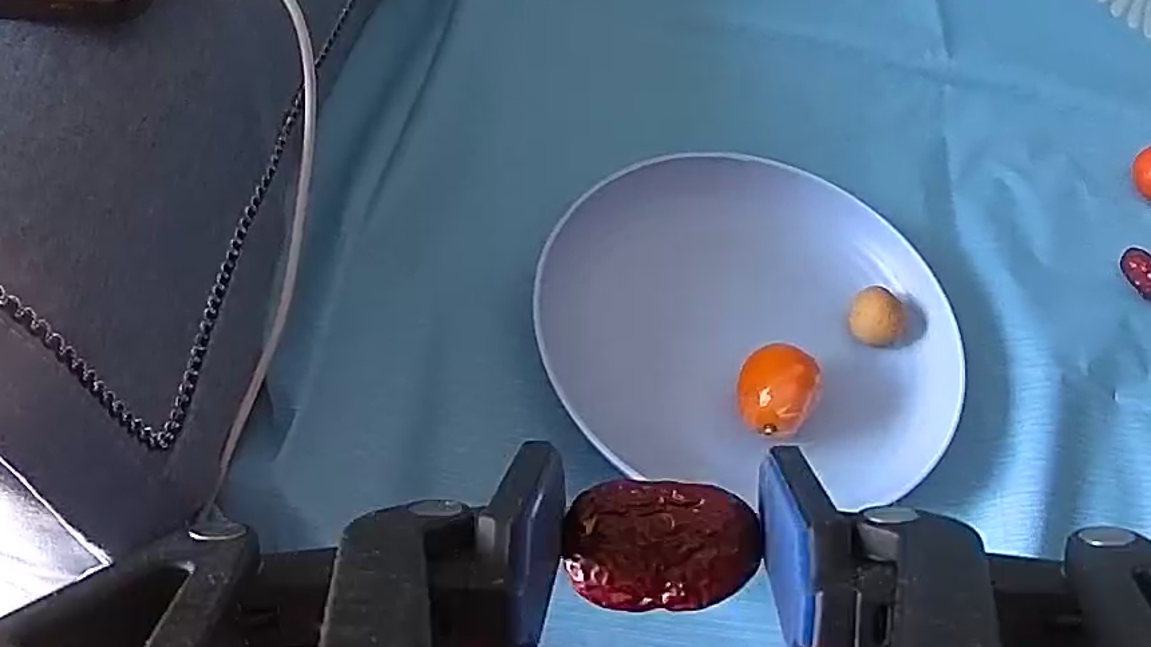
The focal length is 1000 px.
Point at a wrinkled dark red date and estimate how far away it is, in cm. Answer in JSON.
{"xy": [640, 544], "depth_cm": 13.5}
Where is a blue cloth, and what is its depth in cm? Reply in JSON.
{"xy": [588, 18], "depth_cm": 56.5}
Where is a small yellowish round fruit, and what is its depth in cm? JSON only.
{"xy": [878, 314], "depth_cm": 44.9}
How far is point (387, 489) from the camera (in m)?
0.355
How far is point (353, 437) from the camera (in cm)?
36.3
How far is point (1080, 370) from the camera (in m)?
0.470
